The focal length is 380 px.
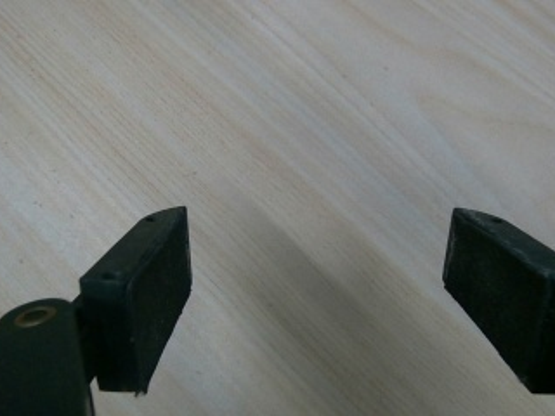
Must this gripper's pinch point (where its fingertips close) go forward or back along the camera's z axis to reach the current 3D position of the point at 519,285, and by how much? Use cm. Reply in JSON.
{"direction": "back", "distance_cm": 4.3}

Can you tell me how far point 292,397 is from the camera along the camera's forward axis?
0.13 meters

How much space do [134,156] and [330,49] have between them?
0.08m

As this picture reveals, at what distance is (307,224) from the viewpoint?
5.33 inches

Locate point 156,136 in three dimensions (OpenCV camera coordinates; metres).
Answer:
(-0.045, -0.027, 0.142)

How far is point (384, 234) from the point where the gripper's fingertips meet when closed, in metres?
0.04

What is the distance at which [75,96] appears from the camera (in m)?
0.14

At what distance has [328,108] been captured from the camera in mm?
140

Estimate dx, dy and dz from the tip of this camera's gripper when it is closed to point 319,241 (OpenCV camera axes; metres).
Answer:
(0.004, 0.006, 0.022)

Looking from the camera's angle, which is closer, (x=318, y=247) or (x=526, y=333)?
(x=526, y=333)

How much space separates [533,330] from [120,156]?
0.442 feet

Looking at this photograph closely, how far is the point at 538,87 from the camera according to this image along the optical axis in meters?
0.14

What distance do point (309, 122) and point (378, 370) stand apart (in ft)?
0.30

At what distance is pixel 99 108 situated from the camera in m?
0.14

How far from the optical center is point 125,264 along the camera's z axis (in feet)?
0.23

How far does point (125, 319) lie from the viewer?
66mm

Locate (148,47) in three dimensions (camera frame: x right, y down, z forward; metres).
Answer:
(-0.050, -0.062, 0.146)

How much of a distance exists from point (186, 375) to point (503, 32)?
0.566 feet

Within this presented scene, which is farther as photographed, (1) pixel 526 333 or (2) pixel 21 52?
(2) pixel 21 52

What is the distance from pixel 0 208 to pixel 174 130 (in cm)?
7.0

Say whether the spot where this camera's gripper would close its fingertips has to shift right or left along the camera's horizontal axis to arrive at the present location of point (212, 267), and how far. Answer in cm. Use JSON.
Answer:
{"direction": "left", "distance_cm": 3.4}

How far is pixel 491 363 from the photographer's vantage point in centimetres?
12.7

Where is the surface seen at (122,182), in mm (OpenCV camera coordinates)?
(-57, -9, 140)

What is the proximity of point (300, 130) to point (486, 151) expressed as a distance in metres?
0.07
